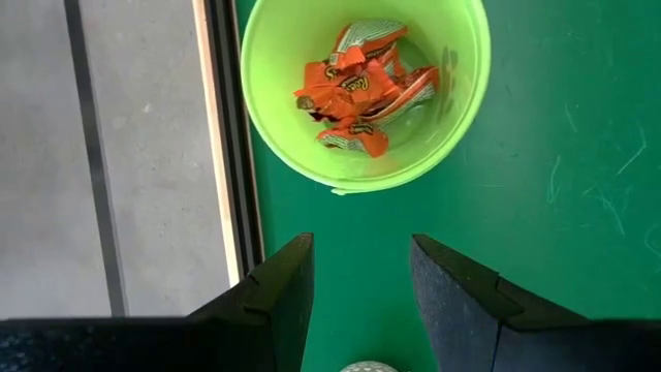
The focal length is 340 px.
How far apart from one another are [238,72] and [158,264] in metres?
1.318

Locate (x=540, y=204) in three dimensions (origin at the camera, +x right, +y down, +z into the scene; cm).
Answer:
(18.0, 1.3, 28.9)

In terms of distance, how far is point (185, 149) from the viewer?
1.303m

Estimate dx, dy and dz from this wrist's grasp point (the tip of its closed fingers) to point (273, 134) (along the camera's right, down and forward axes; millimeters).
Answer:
(-50, -55, 109)

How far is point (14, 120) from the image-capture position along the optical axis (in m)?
1.485

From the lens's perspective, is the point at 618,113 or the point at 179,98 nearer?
the point at 618,113

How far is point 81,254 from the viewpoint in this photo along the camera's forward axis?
4.899ft

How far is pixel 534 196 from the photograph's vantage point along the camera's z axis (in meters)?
0.289

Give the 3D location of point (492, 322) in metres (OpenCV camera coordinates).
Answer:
(0.029, 0.025, 0.062)

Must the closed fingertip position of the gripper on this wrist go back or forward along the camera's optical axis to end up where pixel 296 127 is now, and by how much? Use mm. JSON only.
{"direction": "forward", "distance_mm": 138}

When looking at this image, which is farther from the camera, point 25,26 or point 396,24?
point 25,26

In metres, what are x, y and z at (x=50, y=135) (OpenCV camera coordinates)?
(-1.244, -0.236, 1.452)

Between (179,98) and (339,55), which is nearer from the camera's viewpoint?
(339,55)

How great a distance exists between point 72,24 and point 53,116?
1.301 ft

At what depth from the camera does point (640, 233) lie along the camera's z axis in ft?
0.902

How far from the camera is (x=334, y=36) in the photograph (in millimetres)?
273

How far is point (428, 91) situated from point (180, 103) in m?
1.238

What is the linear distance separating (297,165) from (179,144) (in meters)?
1.253

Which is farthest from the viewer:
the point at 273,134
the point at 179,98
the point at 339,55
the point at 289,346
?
the point at 179,98

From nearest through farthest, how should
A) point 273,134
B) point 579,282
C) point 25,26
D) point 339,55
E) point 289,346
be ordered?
point 289,346, point 273,134, point 339,55, point 579,282, point 25,26

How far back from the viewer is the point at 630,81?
26.3 cm

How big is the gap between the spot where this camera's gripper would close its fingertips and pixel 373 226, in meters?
0.216

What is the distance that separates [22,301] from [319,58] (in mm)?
2111

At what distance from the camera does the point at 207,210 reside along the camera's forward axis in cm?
131.5

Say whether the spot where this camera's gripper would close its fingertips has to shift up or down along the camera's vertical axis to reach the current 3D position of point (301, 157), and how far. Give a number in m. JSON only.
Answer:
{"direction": "up", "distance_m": 0.040}

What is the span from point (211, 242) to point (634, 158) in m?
1.309

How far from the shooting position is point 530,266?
0.297 meters
